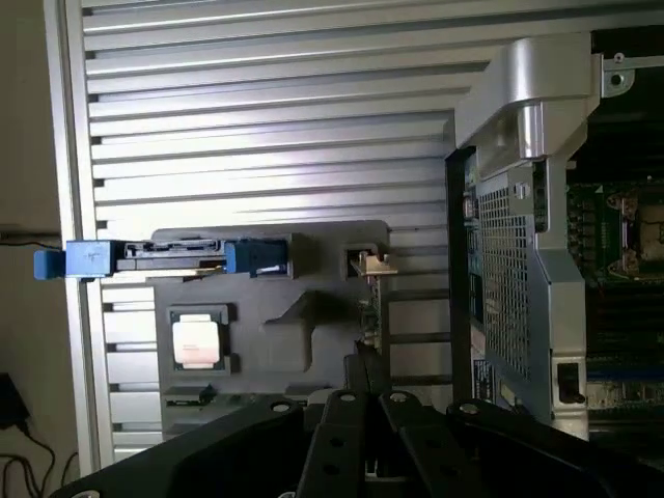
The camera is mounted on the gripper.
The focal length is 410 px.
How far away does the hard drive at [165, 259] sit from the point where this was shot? Approximately 22 centimeters.
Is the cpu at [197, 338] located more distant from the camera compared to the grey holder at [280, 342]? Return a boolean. True
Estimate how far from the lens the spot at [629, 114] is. The camera is 32 centimeters from the spot at [629, 114].
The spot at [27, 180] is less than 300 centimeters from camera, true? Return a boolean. True
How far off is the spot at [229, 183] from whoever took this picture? Approximately 38 centimeters.
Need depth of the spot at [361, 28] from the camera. 36 centimeters or so.
